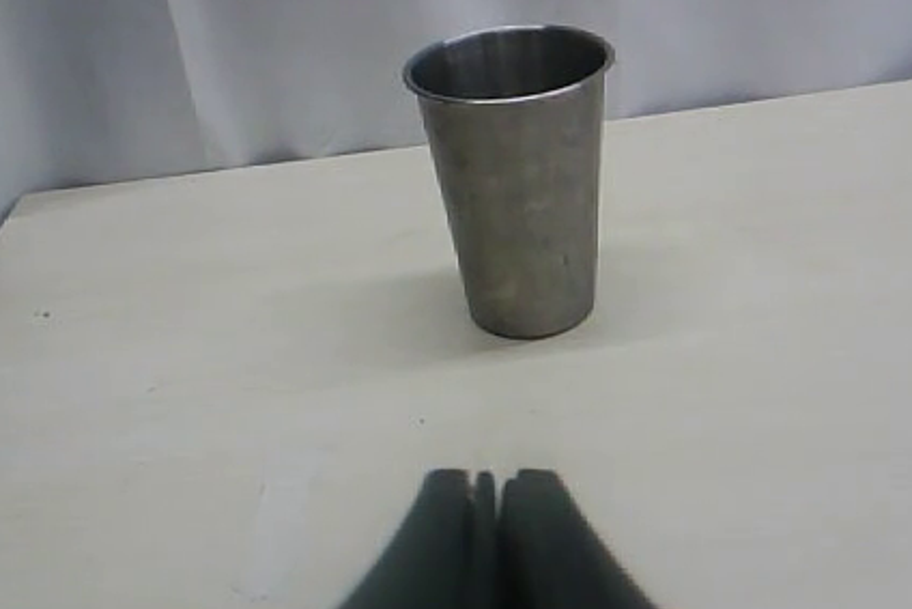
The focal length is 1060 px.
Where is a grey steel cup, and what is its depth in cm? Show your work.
Location: (538, 274)
Edge pixels: (508, 29), (508, 336)
Size in pixels = 336 − 29 = 307 px
Physical size ≈ 13.9 cm
Distance from the camera = focal length × physical size ÷ size in pixels = 1060 × 13.9 ÷ 307 = 48.0 cm
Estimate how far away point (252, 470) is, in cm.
42.5
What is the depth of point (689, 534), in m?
0.369
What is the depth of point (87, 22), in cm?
61.9
